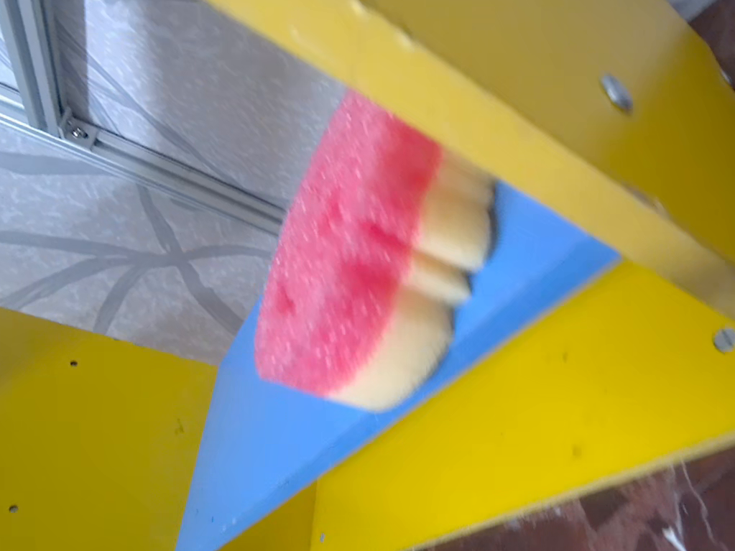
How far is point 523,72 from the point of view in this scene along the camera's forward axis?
0.298ft

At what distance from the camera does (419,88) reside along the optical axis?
0.259 feet

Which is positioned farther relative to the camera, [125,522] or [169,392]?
[169,392]

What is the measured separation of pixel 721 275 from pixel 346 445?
14.3 cm

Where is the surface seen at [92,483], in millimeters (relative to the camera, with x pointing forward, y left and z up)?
(459, 243, -178)

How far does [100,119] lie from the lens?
640 millimetres

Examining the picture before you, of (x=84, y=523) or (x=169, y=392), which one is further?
(x=169, y=392)

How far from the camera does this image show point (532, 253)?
0.377ft

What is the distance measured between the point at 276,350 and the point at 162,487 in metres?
0.406

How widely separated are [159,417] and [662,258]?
0.514 metres

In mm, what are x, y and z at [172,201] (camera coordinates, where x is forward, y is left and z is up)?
(703, 253, 87)

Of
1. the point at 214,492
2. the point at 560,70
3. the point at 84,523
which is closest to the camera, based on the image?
the point at 560,70

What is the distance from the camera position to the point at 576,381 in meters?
0.253

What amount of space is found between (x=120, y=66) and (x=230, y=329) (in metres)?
0.308

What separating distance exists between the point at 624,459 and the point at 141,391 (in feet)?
1.529

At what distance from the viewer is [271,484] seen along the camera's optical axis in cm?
25.0

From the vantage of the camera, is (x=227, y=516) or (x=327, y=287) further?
(x=227, y=516)

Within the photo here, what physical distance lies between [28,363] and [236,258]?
0.923ft

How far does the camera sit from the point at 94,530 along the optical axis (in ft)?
1.444

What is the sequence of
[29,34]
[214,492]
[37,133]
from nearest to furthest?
[214,492]
[29,34]
[37,133]

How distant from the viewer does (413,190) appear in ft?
0.411

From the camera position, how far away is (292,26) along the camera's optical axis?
74mm

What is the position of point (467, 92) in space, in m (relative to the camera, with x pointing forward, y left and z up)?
(0.078, -0.016, 0.027)
